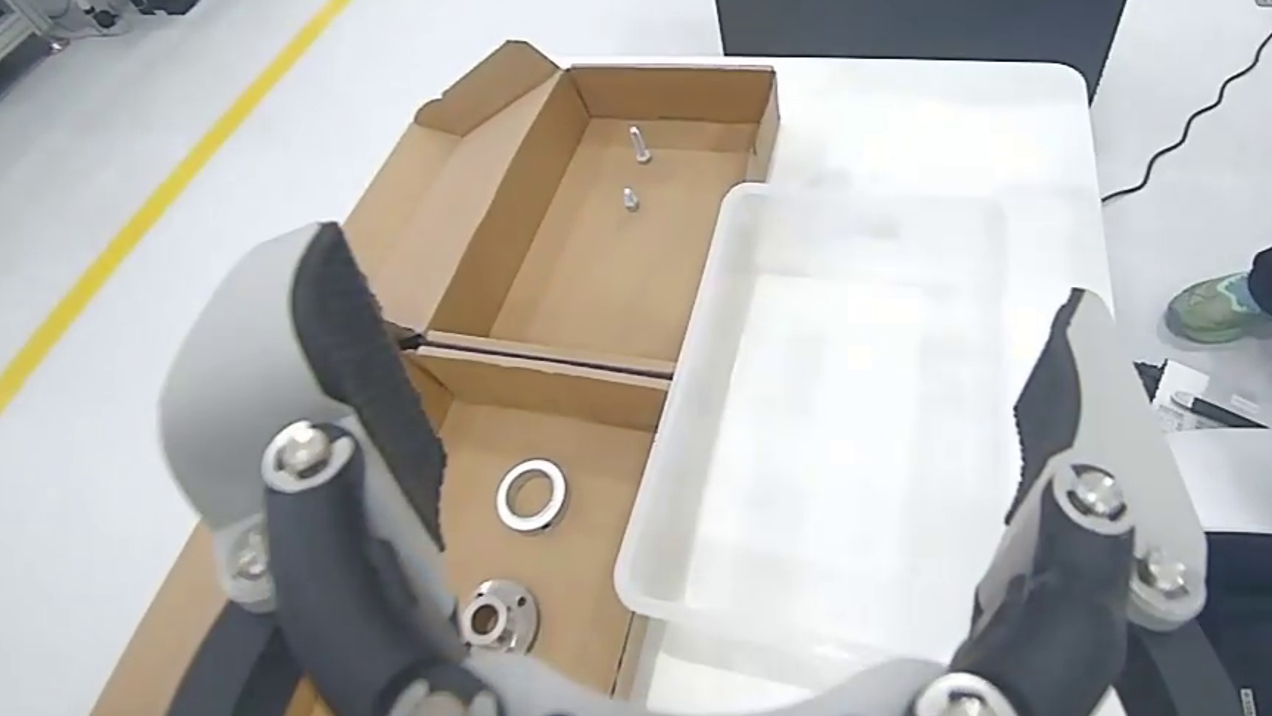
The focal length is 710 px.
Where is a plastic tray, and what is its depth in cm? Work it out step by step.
Location: (825, 492)
Edge pixels: (769, 677), (912, 198)
Size in pixels = √((912 − 769)² + (677 − 198)²) = 500 px
True size ≈ 32.2 cm
Depth = focal length × true size ÷ size in pixels = 710 × 32.2 ÷ 500 = 45.7 cm
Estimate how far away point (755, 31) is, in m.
1.437
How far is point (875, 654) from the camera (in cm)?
40.8
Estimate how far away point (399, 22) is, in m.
2.260
